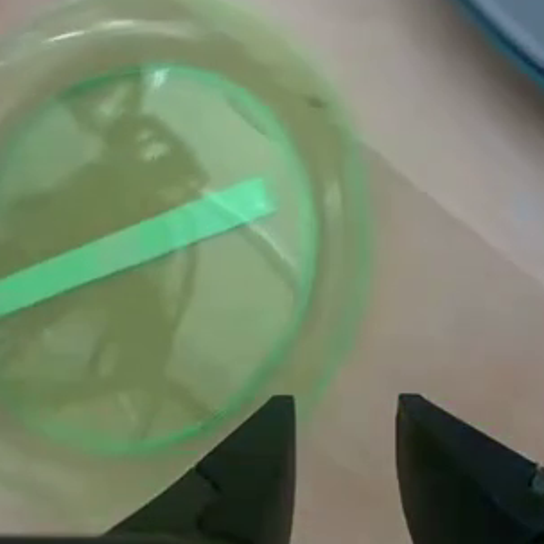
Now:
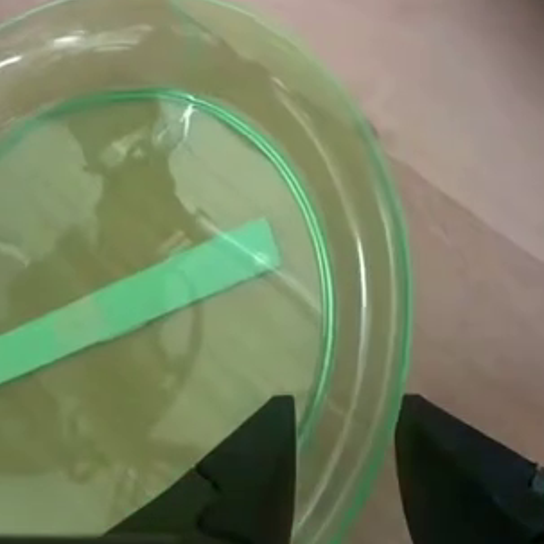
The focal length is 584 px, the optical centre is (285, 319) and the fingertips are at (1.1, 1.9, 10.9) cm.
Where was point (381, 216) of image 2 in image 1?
[347, 180]
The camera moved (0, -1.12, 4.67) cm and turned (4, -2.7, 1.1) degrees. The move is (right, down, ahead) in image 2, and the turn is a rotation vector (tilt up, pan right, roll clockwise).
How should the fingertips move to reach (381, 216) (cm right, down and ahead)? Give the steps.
In image 1: (347, 180)
Lens distortion: small
With the camera's turn undone = (347, 180) rotated by (-4, 2.7, -1.1) degrees = (372, 220)
Shift in x = 372 − 381 = -9 px, too small to triangulate
Depth ≈ 11.9 cm
Right of the camera = (x − centre x) × depth / focal length = (381 − 285) × 11.9 / 584 = 2.0 cm
Down from the camera = (y − centre y) × depth / focal length = (216 − 319) × 11.9 / 584 = -2.1 cm
From the fingertips = (right, down, depth) − fingertips = (2.0, -2.1, 11.9) − (1.1, 1.9, 10.9) = (0.9, -4.0, 1.0) cm
Between the fingers? no
